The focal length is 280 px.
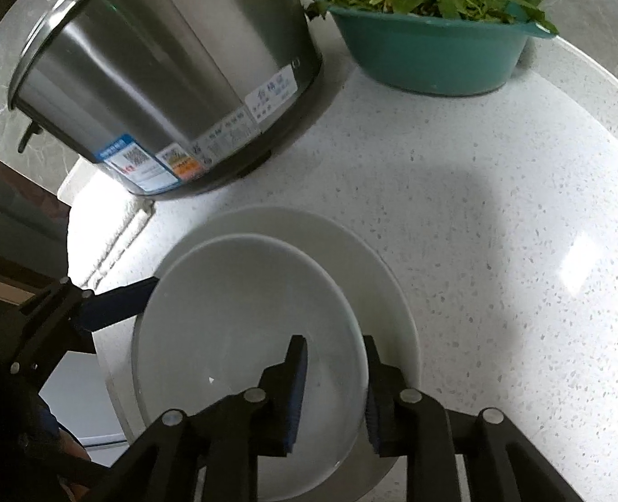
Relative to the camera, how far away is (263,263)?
0.416 ft

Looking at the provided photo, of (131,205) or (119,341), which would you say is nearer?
(119,341)

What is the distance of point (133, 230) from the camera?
23.3 centimetres

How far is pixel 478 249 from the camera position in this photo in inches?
5.63

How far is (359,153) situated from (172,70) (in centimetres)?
13.6

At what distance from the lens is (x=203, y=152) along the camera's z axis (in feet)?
0.537

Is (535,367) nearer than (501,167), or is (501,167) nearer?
(535,367)

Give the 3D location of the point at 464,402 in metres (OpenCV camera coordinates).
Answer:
(0.085, 0.082, 0.118)

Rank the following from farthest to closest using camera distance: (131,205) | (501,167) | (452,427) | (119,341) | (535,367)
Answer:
(131,205) > (119,341) > (501,167) > (535,367) > (452,427)

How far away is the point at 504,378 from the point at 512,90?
9.53 inches

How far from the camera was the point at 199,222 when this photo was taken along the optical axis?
0.703ft

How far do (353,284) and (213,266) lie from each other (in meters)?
0.070

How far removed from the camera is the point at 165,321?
14.2cm

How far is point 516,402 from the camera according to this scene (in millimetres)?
106

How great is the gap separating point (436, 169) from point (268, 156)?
0.127 m

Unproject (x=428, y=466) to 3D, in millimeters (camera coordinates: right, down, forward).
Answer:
(26, 48, 44)

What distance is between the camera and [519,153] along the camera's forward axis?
0.500 feet

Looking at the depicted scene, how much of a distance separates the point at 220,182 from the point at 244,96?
7.4 cm

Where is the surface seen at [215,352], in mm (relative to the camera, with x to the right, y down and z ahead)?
(-59, 62, 157)

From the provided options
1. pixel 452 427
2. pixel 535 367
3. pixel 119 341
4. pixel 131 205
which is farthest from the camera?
pixel 131 205

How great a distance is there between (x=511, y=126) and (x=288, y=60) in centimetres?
17.4

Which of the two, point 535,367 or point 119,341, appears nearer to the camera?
point 535,367

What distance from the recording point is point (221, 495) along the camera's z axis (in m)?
0.039
